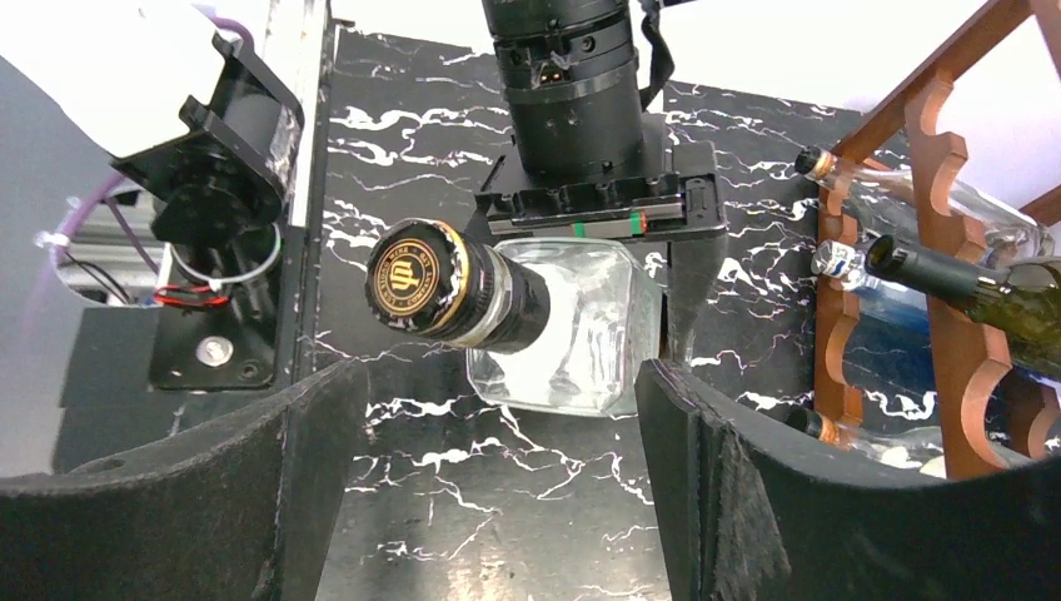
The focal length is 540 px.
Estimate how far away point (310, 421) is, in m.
0.11
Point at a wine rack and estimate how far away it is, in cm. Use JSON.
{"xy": [970, 351], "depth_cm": 33.0}
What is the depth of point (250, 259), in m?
0.35
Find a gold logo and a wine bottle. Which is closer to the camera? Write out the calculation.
Gold logo: pixel (407, 269), depth ≈ 12.6 cm
Wine bottle: pixel (547, 303), depth ≈ 17.5 cm
Comparison: 12.6 < 17.5
Answer: gold logo
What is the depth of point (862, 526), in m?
0.05
